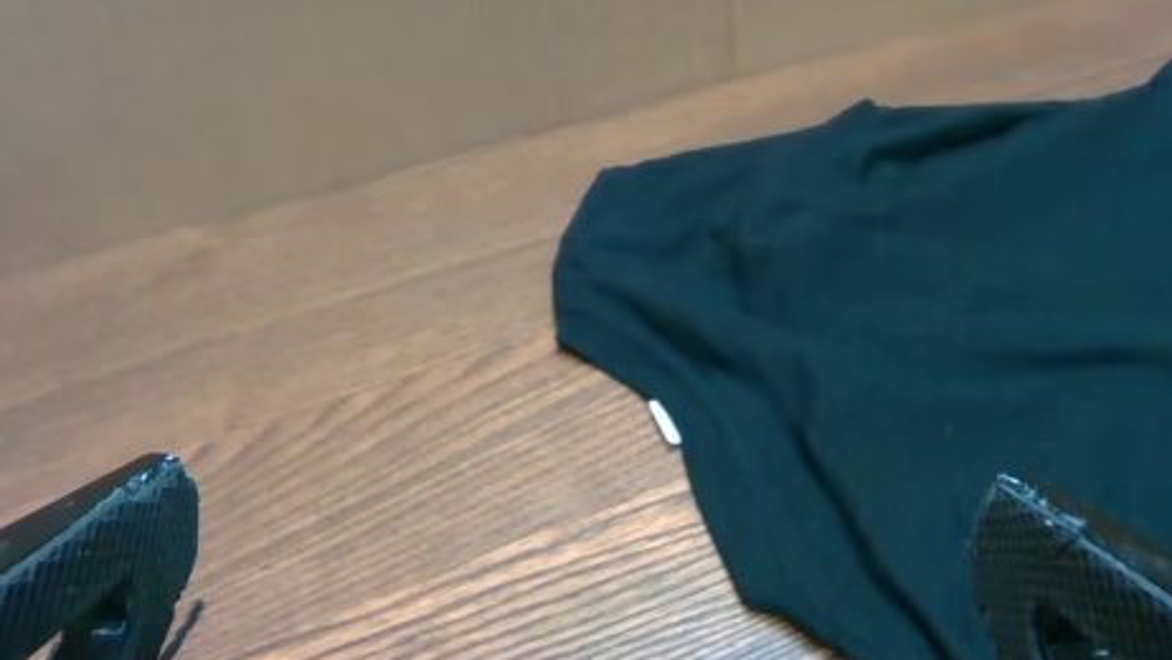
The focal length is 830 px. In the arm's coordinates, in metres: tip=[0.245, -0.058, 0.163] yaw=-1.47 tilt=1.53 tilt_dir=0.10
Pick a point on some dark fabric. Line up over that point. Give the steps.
Dark fabric: pixel (929, 298)
Going straight down, the gripper lands: below the picture
Gap right in the picture: about 0.143 m
Gap up in the picture: about 0.257 m
Picture right, in the arm's axes = (cos(yaw), sin(yaw)) = (cos(-1.47), sin(-1.47)) = (0.101, -0.995)
Picture up, in the arm's axes = (-sin(yaw), cos(yaw)) = (0.995, 0.101)
Move = gap right * picture right + gap up * picture up = 0.143 * (0.101, -0.995) + 0.257 * (0.995, 0.101) = (0.270, -0.116) m
Target = tip + move = (0.245, -0.058) + (0.270, -0.116) = (0.515, -0.174) m
Distance to move = sqrt(0.270^2 + (-0.116)^2) = 0.294 m
Already lined up (within 0.02 m)? 0.294 >= 0.02, so no
